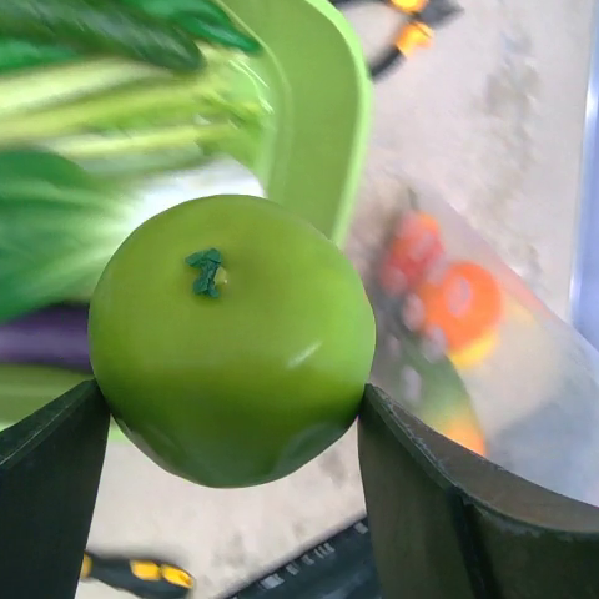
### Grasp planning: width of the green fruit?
6.6 centimeters

